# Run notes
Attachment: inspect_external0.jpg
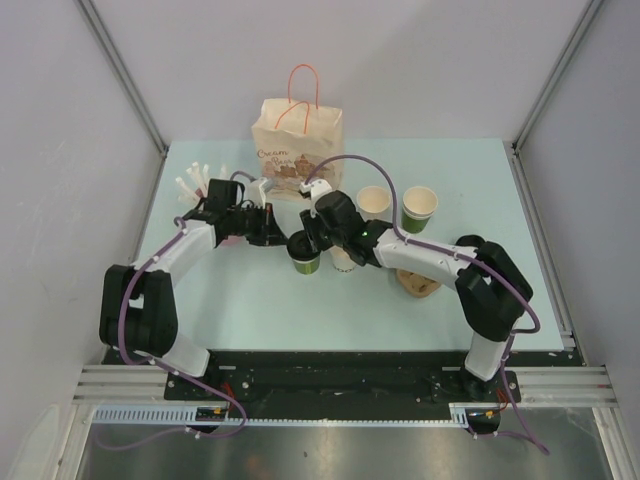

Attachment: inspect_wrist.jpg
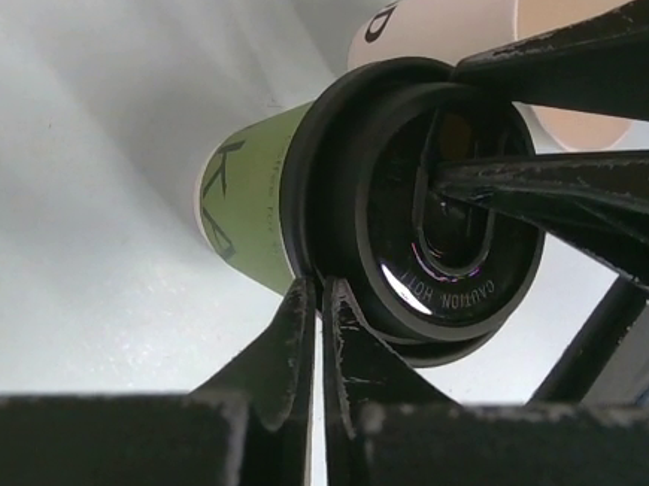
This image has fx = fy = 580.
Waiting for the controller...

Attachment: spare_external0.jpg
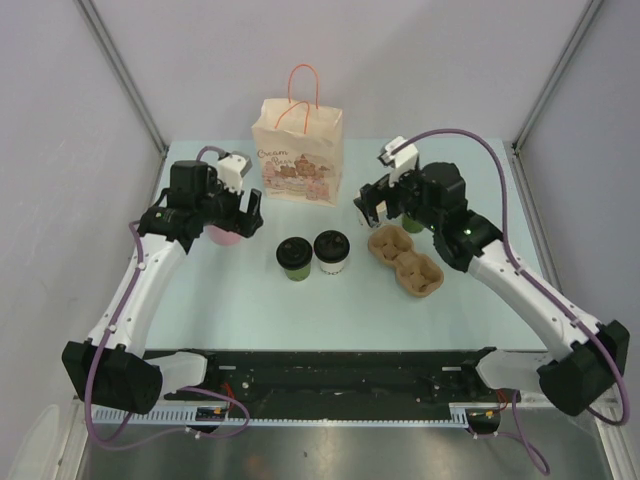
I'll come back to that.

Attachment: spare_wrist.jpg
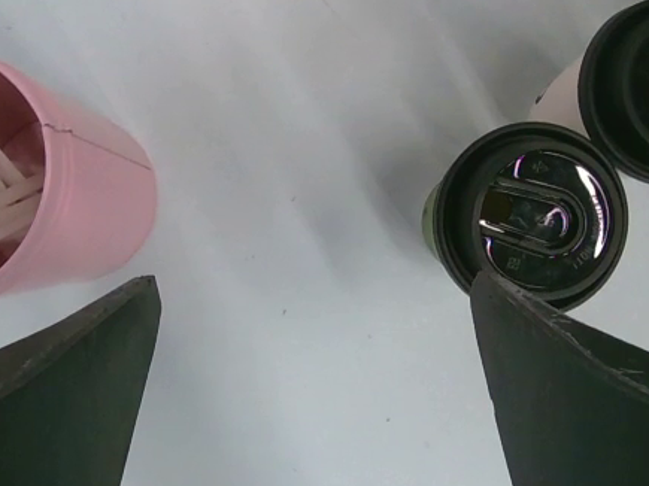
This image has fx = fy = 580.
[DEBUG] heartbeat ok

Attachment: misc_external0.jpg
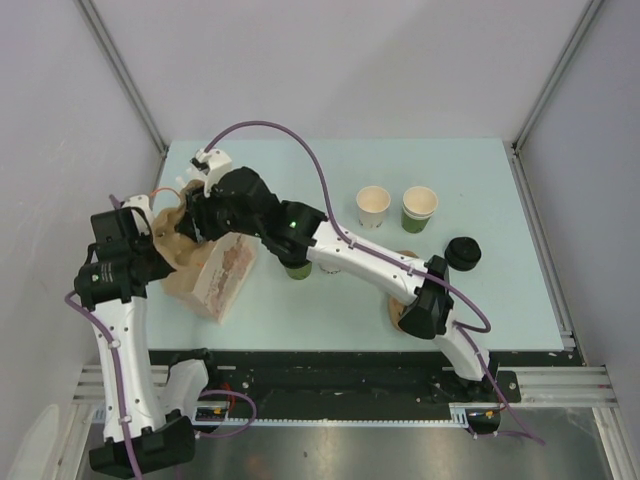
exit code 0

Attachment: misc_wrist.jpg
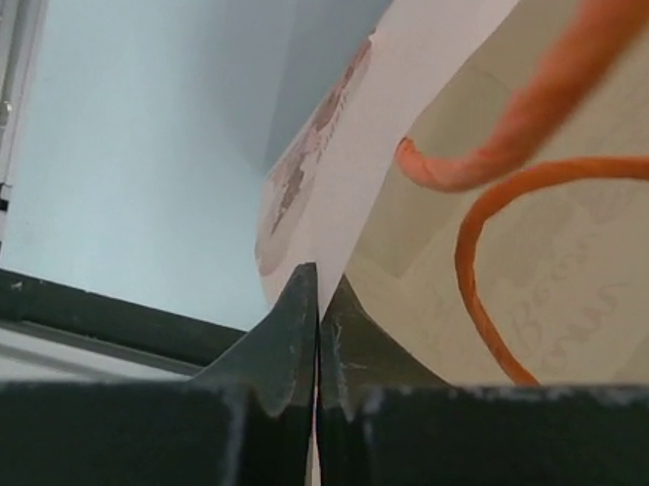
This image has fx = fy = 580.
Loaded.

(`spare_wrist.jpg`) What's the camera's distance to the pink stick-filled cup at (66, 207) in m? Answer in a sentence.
The range from the camera to the pink stick-filled cup at (66, 207) is 0.235 m.
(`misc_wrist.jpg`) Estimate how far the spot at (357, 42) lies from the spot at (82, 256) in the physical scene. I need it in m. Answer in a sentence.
Measured in 3D, the distance from the spot at (82, 256) to the spot at (357, 42) is 0.227 m.
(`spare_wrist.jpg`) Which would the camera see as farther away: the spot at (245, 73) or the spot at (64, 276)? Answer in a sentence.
As for the spot at (245, 73) and the spot at (64, 276), the farther away is the spot at (245, 73).
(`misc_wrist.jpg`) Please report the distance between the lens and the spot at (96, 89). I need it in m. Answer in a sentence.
Looking through the camera, the spot at (96, 89) is about 0.361 m away.
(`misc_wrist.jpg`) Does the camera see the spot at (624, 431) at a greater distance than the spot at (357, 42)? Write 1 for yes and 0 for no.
0
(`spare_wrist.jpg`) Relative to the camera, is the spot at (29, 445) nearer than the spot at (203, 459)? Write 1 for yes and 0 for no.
1
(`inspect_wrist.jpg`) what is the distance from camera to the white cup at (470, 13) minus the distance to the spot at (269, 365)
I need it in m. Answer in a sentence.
The distance from the camera to the white cup at (470, 13) minus the distance to the spot at (269, 365) comes out to 0.113 m.
